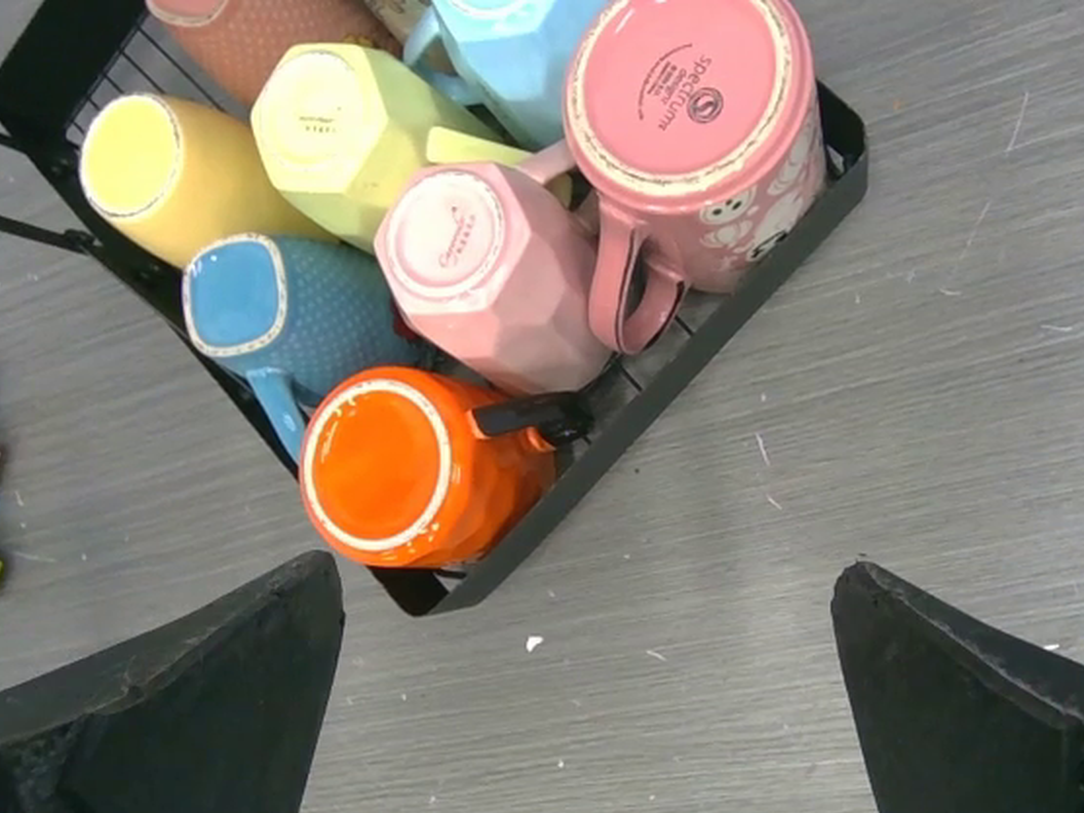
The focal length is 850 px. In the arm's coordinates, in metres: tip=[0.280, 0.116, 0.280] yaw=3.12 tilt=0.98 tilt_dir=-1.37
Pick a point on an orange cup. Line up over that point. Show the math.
Orange cup: at (425, 449)
Spot straight below the gripper: (768, 555)
Gap right in the image ~ -0.120 m
Gap up in the image ~ 0.043 m
Image right, in the arm's axes = (cos(yaw), sin(yaw)) = (cos(3.12), sin(3.12)) = (-1.000, 0.022)
Image up, in the arm's axes = (-sin(yaw), cos(yaw)) = (-0.022, -1.000)
Move = gap right * image right + gap up * image up = -0.120 * (-1.000, 0.022) + 0.043 * (-0.022, -1.000) = (0.119, -0.046) m
Target = tip + move = (0.280, 0.116) + (0.119, -0.046) = (0.399, 0.070) m
Distance to move = sqrt(0.119**2 + (-0.046)**2) = 0.128 m
Lined up to begin with (within 0.02 m)? 0.128 >= 0.02, so no
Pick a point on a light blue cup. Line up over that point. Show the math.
Light blue cup: at (287, 301)
Spot straight below the gripper: (768, 555)
Gap right in the image ~ -0.173 m
Gap up in the image ~ 0.103 m
Image right, in the arm's axes = (cos(yaw), sin(yaw)) = (cos(3.12), sin(3.12)) = (-1.000, 0.022)
Image up, in the arm's axes = (-sin(yaw), cos(yaw)) = (-0.022, -1.000)
Move = gap right * image right + gap up * image up = -0.173 * (-1.000, 0.022) + 0.103 * (-0.022, -1.000) = (0.171, -0.107) m
Target = tip + move = (0.280, 0.116) + (0.171, -0.107) = (0.451, 0.009) m
Distance to move = sqrt(0.171**2 + (-0.107)**2) = 0.202 m
Lined up to begin with (within 0.02 m)? 0.202 >= 0.02, so no
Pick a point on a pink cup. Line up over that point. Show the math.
Pink cup: at (482, 244)
Spot straight below the gripper: (768, 555)
Gap right in the image ~ -0.083 m
Gap up in the image ~ 0.113 m
Image right, in the arm's axes = (cos(yaw), sin(yaw)) = (cos(3.12), sin(3.12)) = (-1.000, 0.022)
Image up, in the arm's axes = (-sin(yaw), cos(yaw)) = (-0.022, -1.000)
Move = gap right * image right + gap up * image up = -0.083 * (-1.000, 0.022) + 0.113 * (-0.022, -1.000) = (0.081, -0.115) m
Target = tip + move = (0.280, 0.116) + (0.081, -0.115) = (0.361, 0.001) m
Distance to move = sqrt(0.081**2 + (-0.115)**2) = 0.141 m
Lined up to begin with (within 0.02 m)? 0.141 >= 0.02, so no
